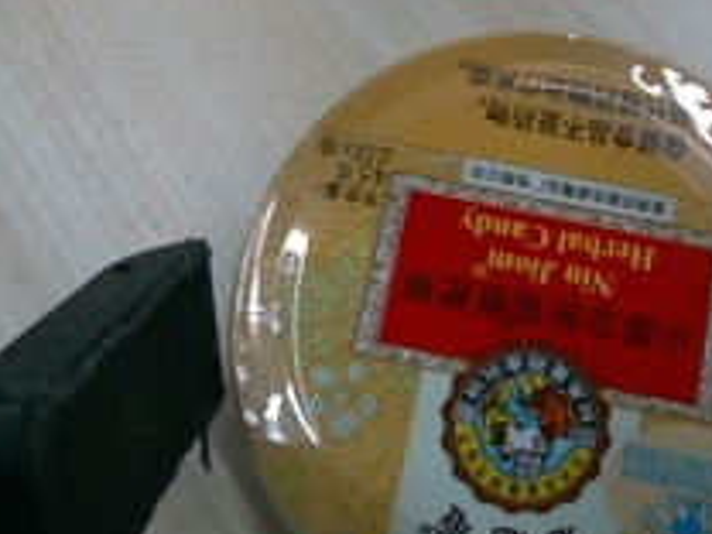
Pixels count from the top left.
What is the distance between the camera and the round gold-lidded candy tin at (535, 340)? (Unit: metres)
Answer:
0.083 m
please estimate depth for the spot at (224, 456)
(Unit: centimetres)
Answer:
10.4 cm
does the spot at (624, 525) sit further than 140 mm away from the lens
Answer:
no
